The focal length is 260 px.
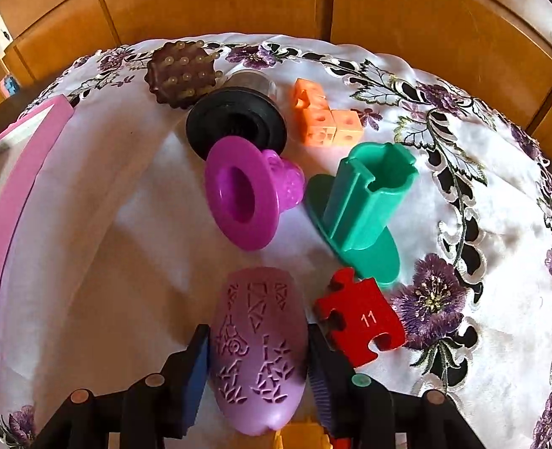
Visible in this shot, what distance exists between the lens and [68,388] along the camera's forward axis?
3.55 inches

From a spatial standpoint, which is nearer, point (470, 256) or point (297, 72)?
point (470, 256)

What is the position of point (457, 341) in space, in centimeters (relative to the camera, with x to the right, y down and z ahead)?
(10.7, 6.2, 11.2)

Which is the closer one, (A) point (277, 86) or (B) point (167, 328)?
(B) point (167, 328)

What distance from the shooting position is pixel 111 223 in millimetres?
142

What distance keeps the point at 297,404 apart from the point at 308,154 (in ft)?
0.486

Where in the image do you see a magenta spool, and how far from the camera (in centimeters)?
(242, 195), 13.5 centimeters

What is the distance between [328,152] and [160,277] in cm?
13.4

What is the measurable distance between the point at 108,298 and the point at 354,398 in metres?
0.132

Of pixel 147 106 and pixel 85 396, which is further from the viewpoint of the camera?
pixel 147 106

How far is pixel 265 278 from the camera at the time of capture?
0.110 m

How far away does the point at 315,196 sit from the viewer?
153 mm

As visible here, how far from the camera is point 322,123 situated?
164 mm

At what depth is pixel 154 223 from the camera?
14.3 centimetres

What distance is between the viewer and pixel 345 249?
5.23 inches

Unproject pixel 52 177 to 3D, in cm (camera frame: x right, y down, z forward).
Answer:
(-19.5, -5.2, 16.4)

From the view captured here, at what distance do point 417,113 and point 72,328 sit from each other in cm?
31.9

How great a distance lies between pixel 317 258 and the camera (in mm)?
137

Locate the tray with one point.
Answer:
(10, 203)
